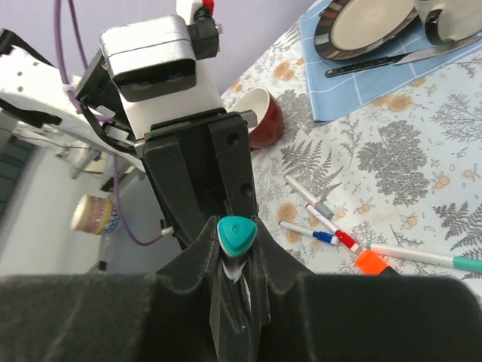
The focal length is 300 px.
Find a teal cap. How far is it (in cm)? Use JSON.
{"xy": [236, 230], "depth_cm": 10.9}
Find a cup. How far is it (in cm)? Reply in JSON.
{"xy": [258, 99], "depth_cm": 57.0}
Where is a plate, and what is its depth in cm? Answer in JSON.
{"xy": [354, 26], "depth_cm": 54.3}
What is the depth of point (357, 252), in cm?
38.4
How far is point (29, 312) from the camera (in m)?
0.03
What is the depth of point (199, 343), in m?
0.07
